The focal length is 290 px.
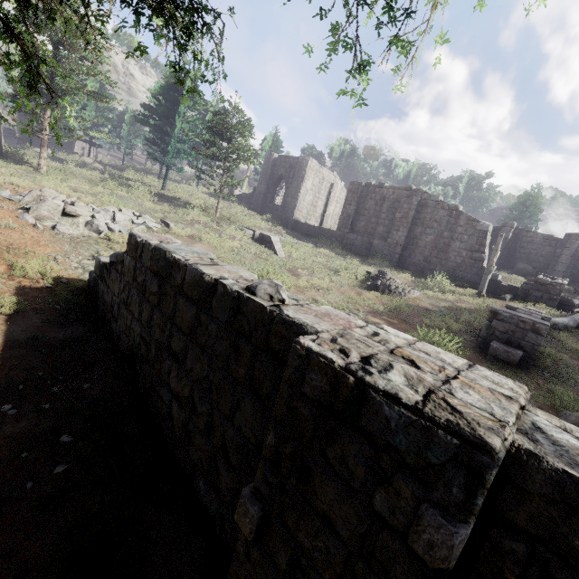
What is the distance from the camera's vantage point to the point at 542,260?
932 inches

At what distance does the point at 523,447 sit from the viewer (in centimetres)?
148

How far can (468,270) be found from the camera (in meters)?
19.0

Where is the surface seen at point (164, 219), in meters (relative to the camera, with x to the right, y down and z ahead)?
(-6.78, -3.80, 15.67)

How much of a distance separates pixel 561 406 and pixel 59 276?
41.9 feet

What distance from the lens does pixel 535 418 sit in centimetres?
181

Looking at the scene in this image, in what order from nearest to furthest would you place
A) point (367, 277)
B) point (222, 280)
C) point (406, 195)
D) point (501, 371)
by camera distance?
point (222, 280), point (501, 371), point (367, 277), point (406, 195)

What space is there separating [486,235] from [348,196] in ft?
35.6

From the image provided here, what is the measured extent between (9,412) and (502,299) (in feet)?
66.4

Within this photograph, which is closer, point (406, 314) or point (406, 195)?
point (406, 314)

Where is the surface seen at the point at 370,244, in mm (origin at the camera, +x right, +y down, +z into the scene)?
(6643, -3674, 23750)

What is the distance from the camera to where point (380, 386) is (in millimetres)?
1663

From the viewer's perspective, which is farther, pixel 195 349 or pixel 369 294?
pixel 369 294

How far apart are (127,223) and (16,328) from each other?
331 inches

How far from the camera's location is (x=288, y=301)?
311 centimetres

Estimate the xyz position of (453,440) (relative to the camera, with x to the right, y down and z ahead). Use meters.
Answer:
(0.78, 0.72, 1.38)

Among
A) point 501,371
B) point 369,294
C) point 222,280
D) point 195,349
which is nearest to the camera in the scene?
point 222,280

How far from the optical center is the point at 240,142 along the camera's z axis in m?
20.4

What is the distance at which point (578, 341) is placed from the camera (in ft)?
37.7

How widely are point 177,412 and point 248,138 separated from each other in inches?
781

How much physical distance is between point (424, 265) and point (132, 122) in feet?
157

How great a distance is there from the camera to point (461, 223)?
63.6ft

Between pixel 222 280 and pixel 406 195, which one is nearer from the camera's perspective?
pixel 222 280
